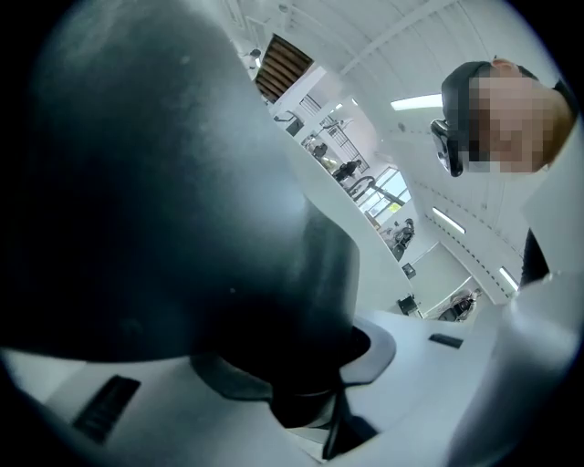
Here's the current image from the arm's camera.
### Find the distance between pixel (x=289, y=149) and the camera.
Roughly 0.854 meters.

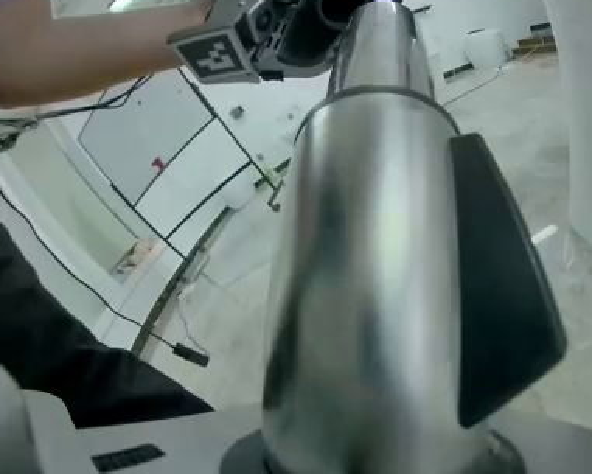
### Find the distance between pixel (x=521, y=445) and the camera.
Roughly 0.040 meters.

